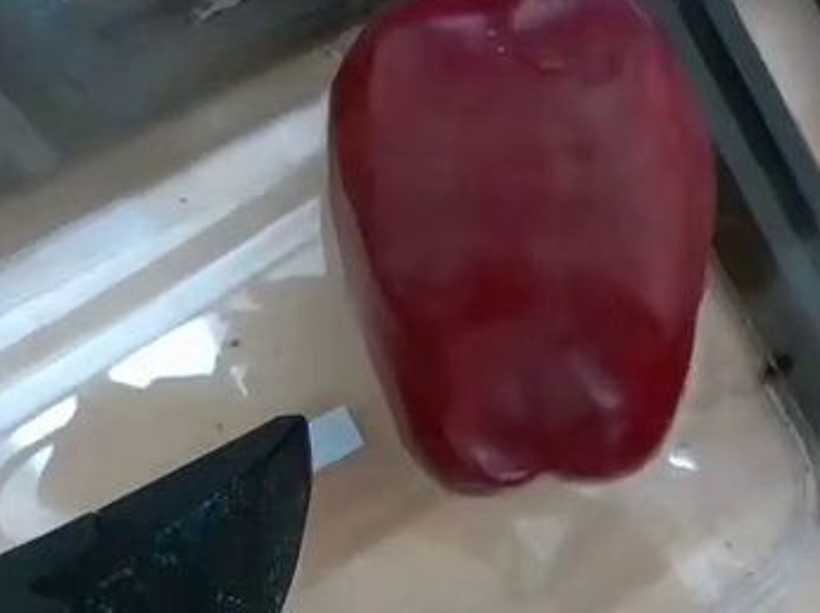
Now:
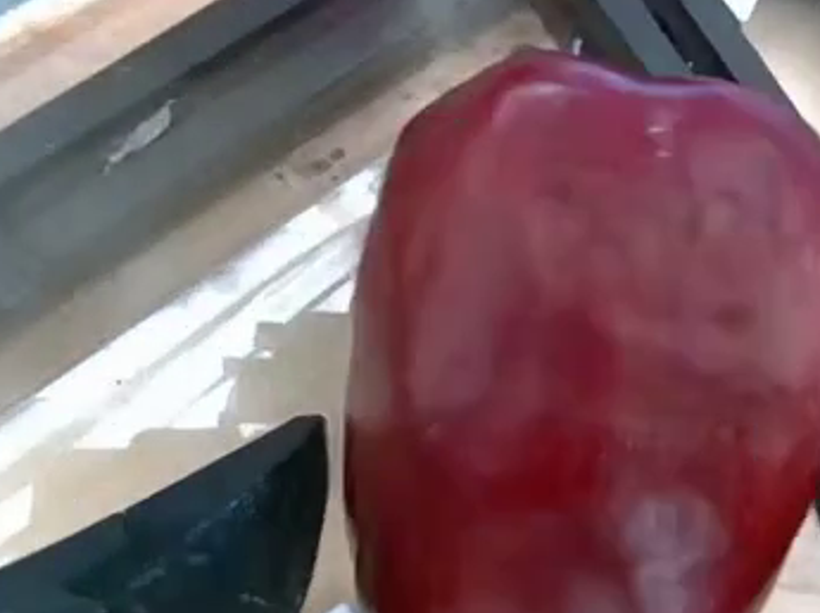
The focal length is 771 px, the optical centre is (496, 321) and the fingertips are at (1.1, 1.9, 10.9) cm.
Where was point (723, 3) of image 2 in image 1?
out of view
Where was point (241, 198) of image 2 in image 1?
[288, 69]
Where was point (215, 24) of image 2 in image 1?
out of view
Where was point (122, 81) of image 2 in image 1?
out of view
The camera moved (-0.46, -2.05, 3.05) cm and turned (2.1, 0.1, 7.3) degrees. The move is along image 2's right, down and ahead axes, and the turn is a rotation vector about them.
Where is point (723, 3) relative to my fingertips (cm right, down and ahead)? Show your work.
Same point in image 1: out of view, so can't triangulate
Depth ≈ 13.4 cm
Right of the camera = (x - centre x) × depth / focal length = (723 - 496) × 13.4 / 771 = 3.9 cm
Down from the camera = (y - centre y) × depth / focal length = (3 - 321) × 13.4 / 771 = -5.5 cm
Offset = (right, down, depth) - fingertips = (3.9, -5.5, 13.4) - (1.1, 1.9, 10.9) = (2.8, -7.4, 2.5) cm
Between the fingers? no
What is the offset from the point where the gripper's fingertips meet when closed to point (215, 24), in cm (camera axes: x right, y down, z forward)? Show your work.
Same point in image 1: out of view, so can't triangulate
Depth ≈ 11.7 cm
Right of the camera = (x - centre x) × depth / focal length = (215 - 496) × 11.7 / 771 = -4.3 cm
Down from the camera = (y - centre y) × depth / focal length = (24 - 321) × 11.7 / 771 = -4.5 cm
Offset = (right, down, depth) - fingertips = (-4.3, -4.5, 11.7) - (1.1, 1.9, 10.9) = (-5.4, -6.4, 0.8) cm
Between the fingers? no
